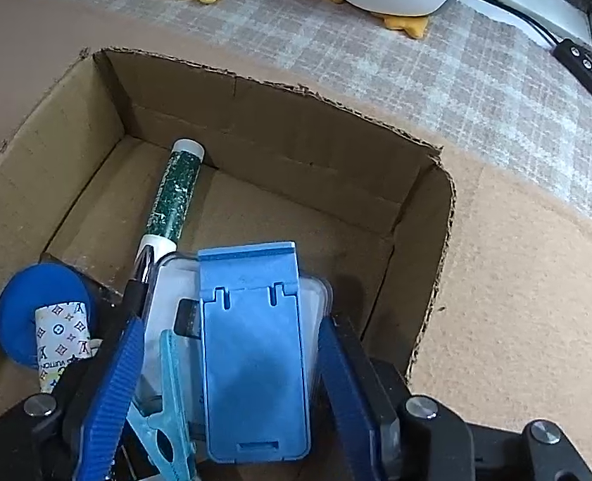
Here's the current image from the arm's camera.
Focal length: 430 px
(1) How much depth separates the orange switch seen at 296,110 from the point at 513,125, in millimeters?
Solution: I can't find the orange switch in this picture.
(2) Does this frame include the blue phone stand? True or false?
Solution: True.
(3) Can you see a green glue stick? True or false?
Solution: True.
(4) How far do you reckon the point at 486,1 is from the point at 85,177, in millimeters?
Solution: The point at 486,1 and the point at 85,177 sit about 335 millimeters from each other.
